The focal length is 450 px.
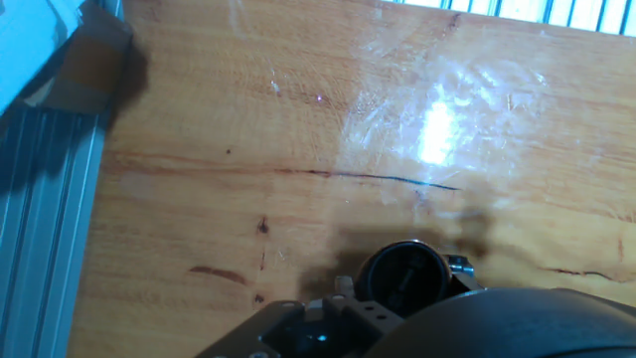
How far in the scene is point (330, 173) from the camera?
44.9cm

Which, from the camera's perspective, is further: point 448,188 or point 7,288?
point 7,288

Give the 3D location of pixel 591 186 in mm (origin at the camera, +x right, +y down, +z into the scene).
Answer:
(244, 5, 412)

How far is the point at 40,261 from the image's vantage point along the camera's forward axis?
1.622ft

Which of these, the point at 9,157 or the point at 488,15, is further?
the point at 9,157

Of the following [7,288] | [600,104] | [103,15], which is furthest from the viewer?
[7,288]

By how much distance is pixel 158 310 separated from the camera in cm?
47.3

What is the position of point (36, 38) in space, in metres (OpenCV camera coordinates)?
(-0.216, -0.107, 0.337)

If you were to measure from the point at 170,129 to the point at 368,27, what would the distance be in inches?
9.05

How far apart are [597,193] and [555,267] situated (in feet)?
0.253

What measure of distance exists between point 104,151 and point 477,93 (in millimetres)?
390

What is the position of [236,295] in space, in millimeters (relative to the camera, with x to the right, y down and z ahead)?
(-90, 117, 460)

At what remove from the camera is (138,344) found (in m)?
0.475

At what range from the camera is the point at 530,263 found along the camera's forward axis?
41.8 cm

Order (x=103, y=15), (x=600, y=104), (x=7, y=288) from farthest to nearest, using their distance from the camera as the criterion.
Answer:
(x=7, y=288), (x=103, y=15), (x=600, y=104)

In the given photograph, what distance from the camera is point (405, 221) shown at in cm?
43.6

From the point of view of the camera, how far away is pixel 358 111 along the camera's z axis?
0.446 m

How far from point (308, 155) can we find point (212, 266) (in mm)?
152

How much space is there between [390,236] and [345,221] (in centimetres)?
4.6

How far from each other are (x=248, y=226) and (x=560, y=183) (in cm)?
30.2

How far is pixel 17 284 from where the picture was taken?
0.497 metres

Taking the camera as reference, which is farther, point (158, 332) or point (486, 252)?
point (158, 332)

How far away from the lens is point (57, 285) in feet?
1.607
